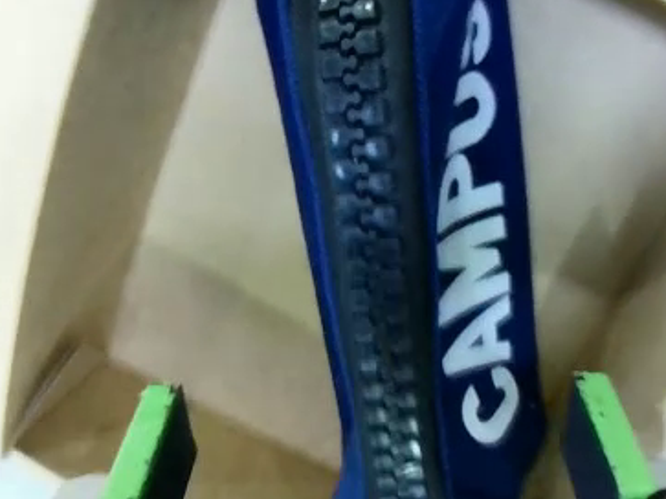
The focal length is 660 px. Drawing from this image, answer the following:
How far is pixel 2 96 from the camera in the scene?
0.17m

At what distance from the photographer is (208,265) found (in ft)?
0.90

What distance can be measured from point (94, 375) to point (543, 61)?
225mm

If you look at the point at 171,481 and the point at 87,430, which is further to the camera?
the point at 87,430

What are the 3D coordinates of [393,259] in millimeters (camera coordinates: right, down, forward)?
(14, 2, 155)

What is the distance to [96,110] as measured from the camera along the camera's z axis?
189mm

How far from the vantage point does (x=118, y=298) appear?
0.926 ft

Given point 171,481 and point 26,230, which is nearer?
point 171,481

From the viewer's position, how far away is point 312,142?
154 mm

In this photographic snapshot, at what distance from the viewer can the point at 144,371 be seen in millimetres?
296

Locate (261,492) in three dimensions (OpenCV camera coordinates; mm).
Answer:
(-29, 98, 256)

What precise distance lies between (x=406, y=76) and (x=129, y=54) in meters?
0.10

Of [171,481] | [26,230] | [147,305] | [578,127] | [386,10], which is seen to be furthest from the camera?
[147,305]

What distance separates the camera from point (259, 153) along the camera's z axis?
0.826 ft

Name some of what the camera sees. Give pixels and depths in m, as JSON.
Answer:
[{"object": "navy pouch", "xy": [395, 199], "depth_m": 0.151}]

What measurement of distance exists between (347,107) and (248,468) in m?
0.18

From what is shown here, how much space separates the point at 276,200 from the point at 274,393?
0.286ft

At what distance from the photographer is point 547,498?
8.18 inches
